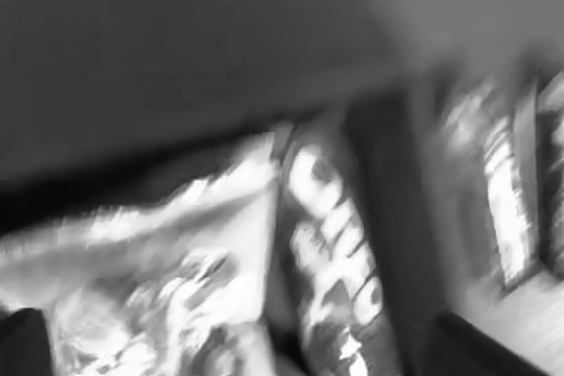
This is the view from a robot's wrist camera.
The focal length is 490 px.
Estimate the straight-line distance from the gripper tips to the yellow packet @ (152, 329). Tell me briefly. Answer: 105 mm in a straight line.
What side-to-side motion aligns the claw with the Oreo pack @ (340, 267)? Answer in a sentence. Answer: I'd say 53 mm to the right.
